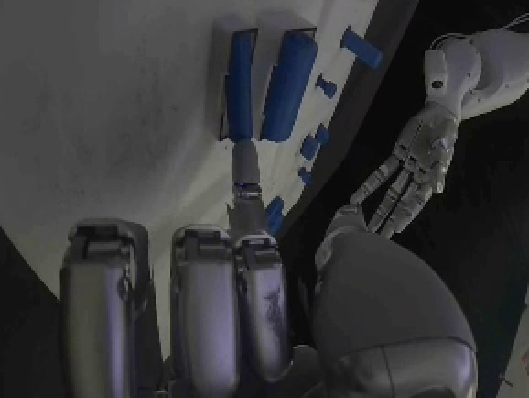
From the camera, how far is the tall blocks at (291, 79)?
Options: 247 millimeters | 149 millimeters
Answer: 149 millimeters
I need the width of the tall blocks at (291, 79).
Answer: 23 millimeters
